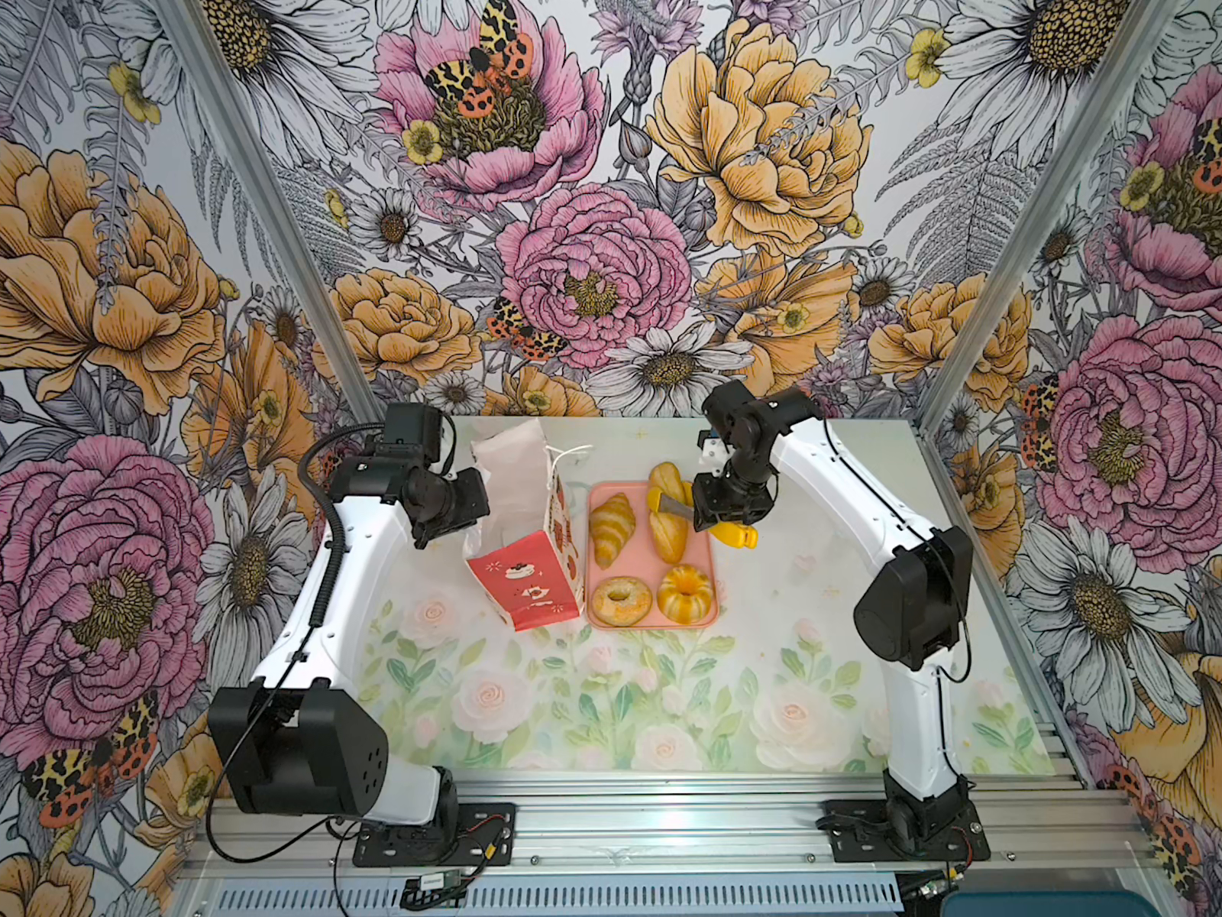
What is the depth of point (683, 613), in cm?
92.9
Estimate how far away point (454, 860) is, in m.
0.732
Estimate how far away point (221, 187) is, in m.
0.809
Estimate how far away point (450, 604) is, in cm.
97.0
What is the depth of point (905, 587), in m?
0.520
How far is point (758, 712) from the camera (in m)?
0.863
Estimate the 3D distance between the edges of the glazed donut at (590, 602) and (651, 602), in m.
0.097
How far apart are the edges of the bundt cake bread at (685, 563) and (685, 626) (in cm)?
10.0
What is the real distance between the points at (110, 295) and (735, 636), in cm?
91.6
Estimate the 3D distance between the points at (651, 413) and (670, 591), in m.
0.463
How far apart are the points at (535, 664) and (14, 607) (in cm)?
58.6
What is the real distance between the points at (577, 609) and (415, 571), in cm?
29.2
